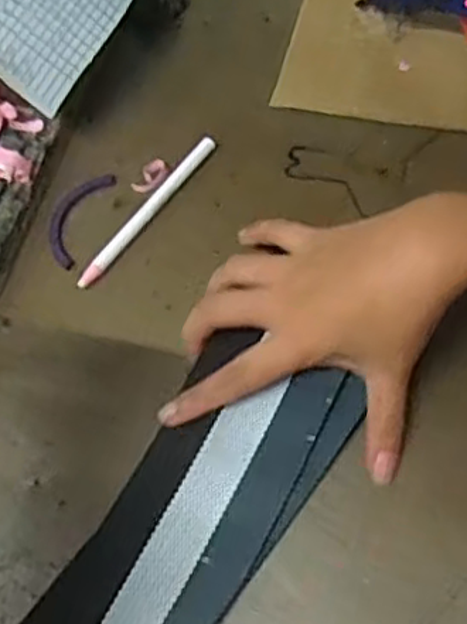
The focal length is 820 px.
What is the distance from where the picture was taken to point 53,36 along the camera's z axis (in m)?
0.469

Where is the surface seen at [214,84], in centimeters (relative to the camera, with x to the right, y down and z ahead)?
(-1.3, -15.4, 53.9)

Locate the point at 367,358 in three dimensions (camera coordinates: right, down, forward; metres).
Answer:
(0.064, 0.022, 0.391)

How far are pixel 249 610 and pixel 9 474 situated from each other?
0.145m

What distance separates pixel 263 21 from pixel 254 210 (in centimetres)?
15.7

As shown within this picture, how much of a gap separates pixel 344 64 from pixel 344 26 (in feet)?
0.120

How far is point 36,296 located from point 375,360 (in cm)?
21.3

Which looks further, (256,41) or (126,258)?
(256,41)

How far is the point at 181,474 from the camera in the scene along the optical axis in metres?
0.429

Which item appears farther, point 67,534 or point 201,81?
point 201,81

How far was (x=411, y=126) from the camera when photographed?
503mm

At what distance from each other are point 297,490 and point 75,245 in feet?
0.658

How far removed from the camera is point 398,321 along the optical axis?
1.238 feet

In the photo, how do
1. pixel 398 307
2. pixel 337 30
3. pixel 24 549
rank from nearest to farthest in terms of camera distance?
1. pixel 398 307
2. pixel 24 549
3. pixel 337 30

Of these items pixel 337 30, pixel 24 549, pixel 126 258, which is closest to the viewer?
pixel 24 549

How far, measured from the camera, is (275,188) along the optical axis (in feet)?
1.636

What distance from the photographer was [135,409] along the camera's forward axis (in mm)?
455

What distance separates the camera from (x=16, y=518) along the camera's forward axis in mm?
438

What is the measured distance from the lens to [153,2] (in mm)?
566

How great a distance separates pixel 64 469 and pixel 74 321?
84 mm

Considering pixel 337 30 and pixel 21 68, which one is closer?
pixel 21 68

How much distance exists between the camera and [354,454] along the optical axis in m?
0.417

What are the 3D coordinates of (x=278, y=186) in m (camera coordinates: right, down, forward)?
(0.028, -0.078, 0.499)
